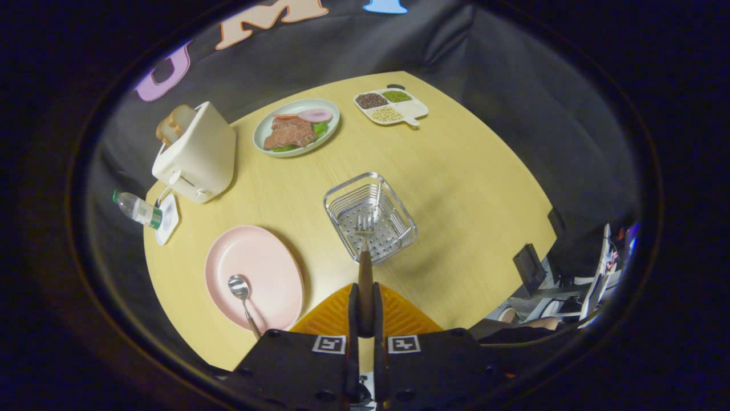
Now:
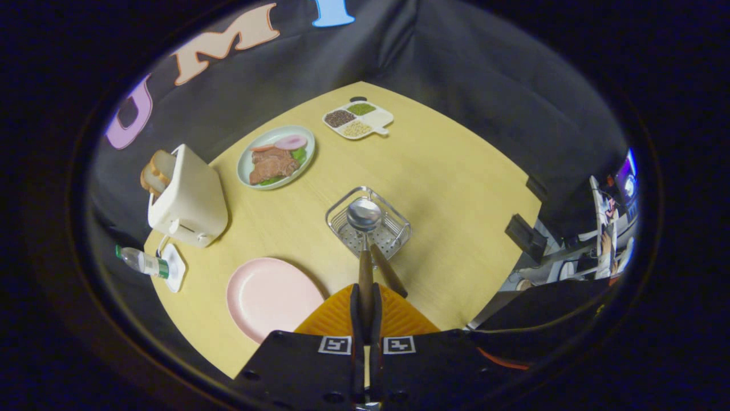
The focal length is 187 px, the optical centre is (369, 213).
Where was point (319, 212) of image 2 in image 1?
[323, 190]
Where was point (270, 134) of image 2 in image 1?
[297, 104]
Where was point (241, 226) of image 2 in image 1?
[243, 189]
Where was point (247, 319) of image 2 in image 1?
[221, 288]
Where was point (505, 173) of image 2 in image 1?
[530, 197]
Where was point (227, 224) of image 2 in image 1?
[230, 184]
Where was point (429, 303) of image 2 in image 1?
hidden
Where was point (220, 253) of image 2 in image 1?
[215, 213]
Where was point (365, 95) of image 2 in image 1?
[404, 84]
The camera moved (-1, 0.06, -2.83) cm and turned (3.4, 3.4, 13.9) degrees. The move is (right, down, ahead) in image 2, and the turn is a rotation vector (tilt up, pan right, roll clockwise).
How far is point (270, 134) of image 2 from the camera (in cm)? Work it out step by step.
In image 1: (297, 104)
Lens distortion: too large to triangulate
Depth ~ 41.1 cm
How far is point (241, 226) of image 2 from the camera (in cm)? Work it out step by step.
In image 1: (243, 189)
Lens distortion: too large to triangulate
Depth ~ 32.5 cm
